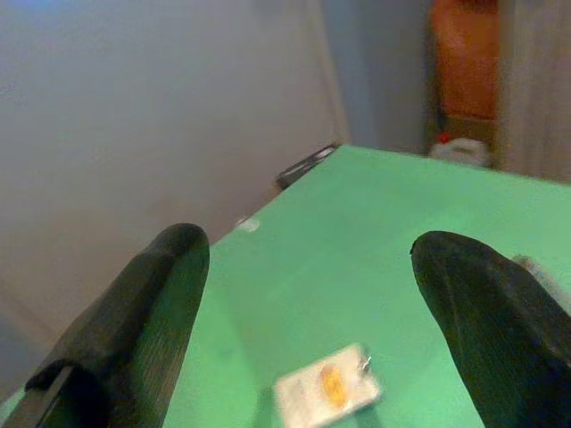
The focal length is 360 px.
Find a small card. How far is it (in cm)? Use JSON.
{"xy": [322, 392], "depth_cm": 30.9}
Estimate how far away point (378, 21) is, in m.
0.945
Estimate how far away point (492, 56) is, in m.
0.903
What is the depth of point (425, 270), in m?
0.093
